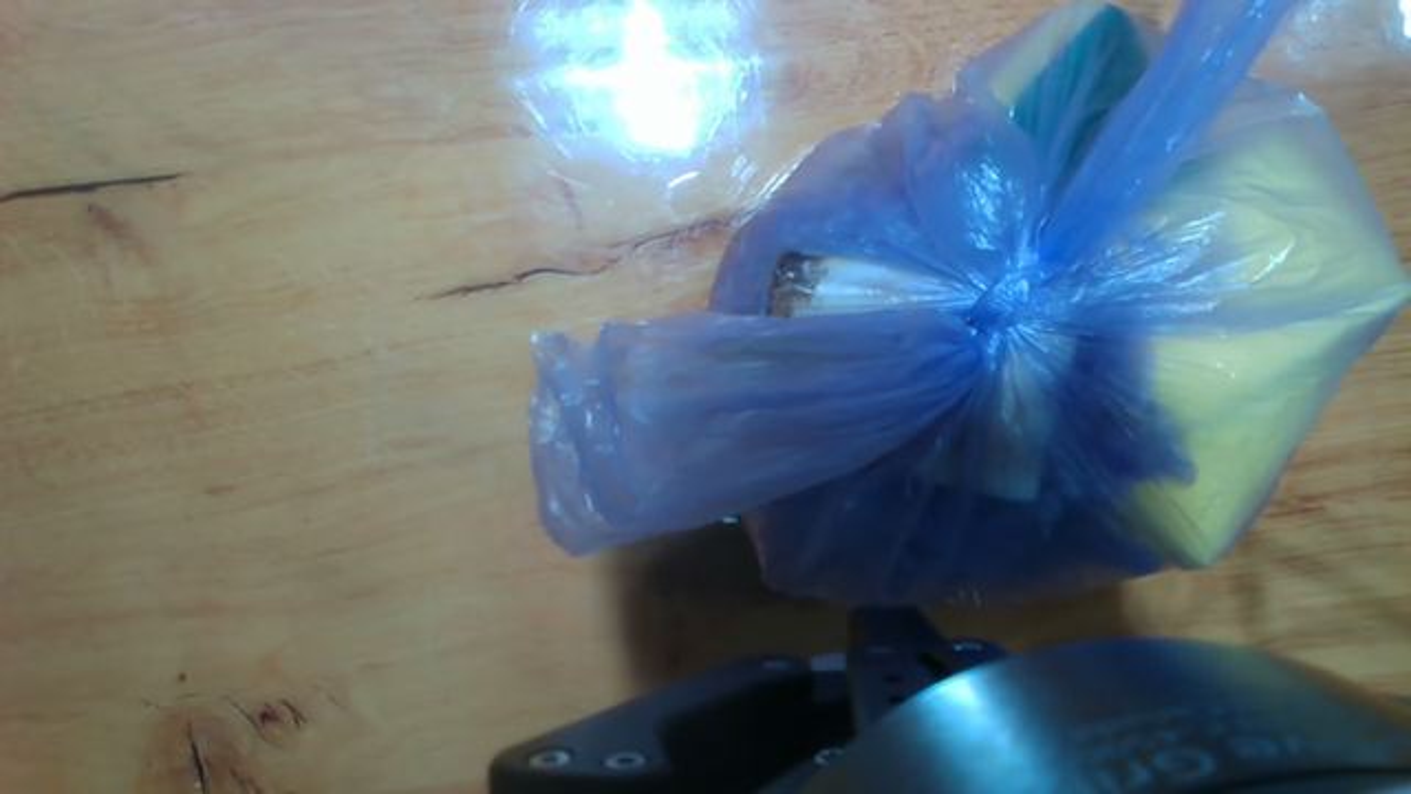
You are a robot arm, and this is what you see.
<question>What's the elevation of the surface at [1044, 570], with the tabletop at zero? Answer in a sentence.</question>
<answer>Its height is 8.2 centimetres.</answer>
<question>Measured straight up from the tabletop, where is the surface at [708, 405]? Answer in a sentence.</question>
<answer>Its height is 19.2 centimetres.</answer>
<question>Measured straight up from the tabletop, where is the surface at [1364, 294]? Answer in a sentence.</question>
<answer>It's 9.6 centimetres up.</answer>
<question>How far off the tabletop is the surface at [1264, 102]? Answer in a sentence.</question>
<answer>Its height is 8.6 centimetres.</answer>
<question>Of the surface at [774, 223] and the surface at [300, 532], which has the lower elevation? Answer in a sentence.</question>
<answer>It's the surface at [300, 532].</answer>
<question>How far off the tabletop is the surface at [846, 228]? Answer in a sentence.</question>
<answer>It's 7.7 centimetres up.</answer>
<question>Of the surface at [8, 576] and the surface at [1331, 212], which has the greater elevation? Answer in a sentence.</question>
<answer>The surface at [1331, 212] is higher.</answer>
